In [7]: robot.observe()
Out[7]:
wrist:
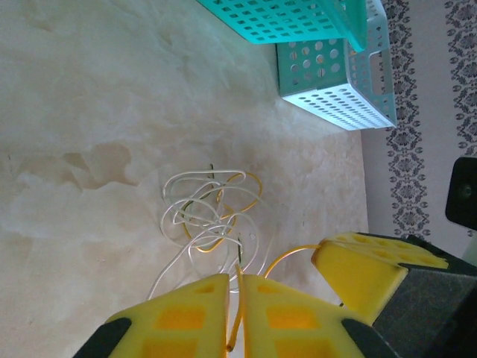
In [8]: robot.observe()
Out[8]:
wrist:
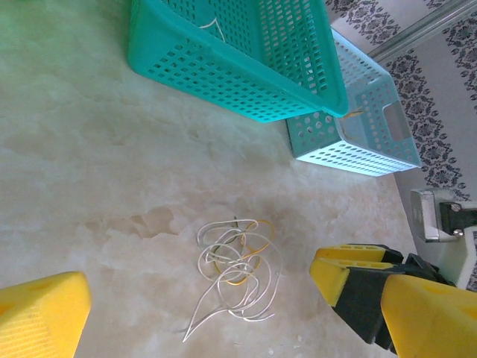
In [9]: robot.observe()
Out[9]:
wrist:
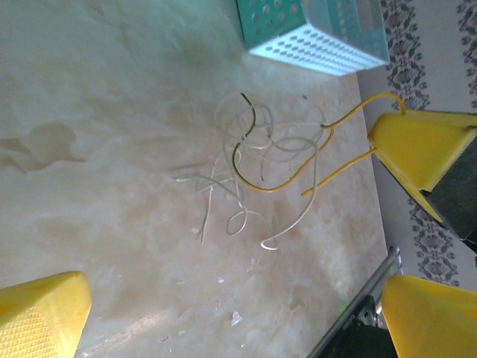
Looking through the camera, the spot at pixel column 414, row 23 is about 23.1 inches away.
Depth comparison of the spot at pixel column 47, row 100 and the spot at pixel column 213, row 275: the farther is the spot at pixel column 213, row 275.
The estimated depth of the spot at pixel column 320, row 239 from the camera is 16.1 inches.
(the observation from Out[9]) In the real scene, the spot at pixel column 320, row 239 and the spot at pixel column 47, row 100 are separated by 13.9 inches, point to point.
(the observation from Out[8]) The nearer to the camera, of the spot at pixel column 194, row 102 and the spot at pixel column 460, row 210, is the spot at pixel column 460, row 210.
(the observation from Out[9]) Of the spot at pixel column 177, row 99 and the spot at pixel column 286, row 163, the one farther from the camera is the spot at pixel column 286, row 163.
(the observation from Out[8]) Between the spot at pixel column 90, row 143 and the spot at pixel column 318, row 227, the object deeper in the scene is the spot at pixel column 318, row 227.
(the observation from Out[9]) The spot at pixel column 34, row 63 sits 7.0 inches from the camera.
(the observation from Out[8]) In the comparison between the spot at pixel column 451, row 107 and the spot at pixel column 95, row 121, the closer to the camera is the spot at pixel column 95, row 121.
